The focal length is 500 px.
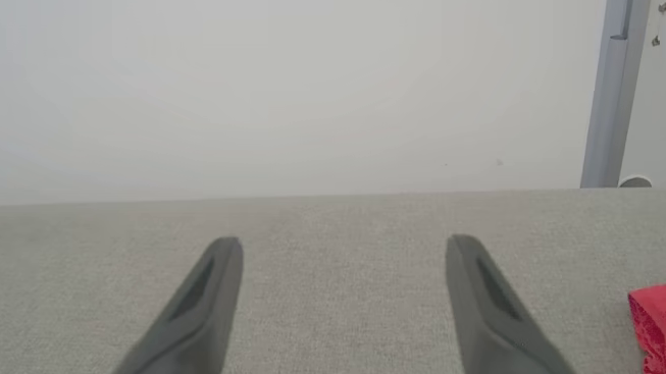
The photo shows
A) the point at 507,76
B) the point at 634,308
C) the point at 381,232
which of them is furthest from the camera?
the point at 507,76

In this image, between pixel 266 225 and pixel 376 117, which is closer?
pixel 266 225

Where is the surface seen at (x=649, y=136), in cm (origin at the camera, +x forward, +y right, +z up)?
(68.8, 43.2, 7.0)

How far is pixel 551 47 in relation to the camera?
586 millimetres

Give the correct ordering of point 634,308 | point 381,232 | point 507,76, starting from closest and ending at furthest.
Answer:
1. point 634,308
2. point 381,232
3. point 507,76

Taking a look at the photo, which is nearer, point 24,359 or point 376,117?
point 24,359

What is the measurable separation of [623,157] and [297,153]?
456 mm

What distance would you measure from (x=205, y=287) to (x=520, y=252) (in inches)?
12.87

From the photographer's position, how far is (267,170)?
69.6 cm

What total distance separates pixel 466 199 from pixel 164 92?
410 millimetres

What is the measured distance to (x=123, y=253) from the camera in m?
0.421

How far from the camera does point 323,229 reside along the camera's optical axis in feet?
1.395

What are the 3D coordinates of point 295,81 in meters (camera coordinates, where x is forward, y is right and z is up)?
(0.631, -0.047, 0.133)

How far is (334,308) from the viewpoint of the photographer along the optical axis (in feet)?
1.100

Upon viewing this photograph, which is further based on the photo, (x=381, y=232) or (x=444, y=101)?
(x=444, y=101)

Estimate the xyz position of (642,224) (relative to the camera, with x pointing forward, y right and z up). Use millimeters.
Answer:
(401, 244, -30)

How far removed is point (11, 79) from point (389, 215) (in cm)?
54.2

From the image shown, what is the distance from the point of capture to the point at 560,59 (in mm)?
593

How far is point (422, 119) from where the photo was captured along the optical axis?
2.109 feet

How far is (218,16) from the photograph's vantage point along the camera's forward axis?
59.8 cm

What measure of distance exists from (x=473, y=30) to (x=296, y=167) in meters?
0.285

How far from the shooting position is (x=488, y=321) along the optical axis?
0.271ft

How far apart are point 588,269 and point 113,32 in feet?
1.885
